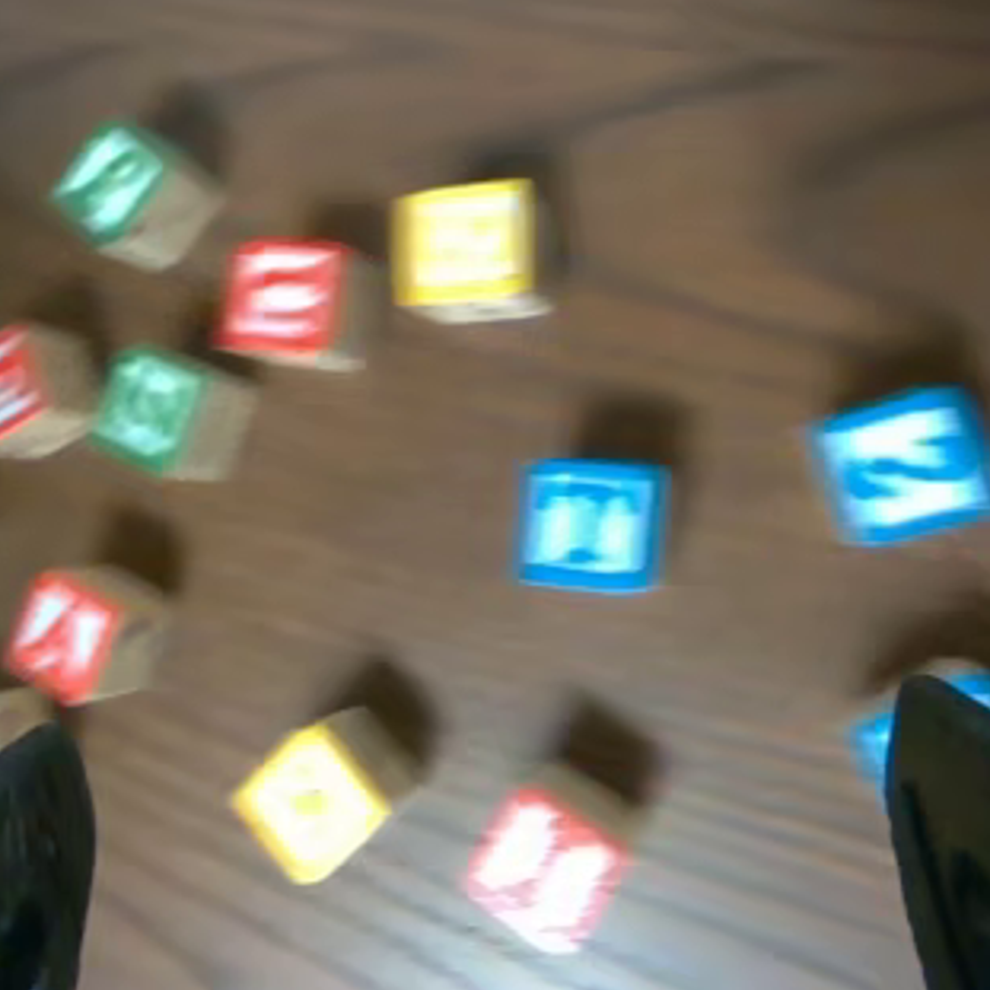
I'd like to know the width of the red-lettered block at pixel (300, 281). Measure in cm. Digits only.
4.3
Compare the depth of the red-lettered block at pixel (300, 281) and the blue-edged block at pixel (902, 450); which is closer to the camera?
blue-edged block
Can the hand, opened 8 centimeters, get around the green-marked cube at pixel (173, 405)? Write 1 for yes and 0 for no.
1
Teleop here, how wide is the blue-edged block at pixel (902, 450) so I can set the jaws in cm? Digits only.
3.5
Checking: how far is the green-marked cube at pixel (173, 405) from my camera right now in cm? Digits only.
29.1
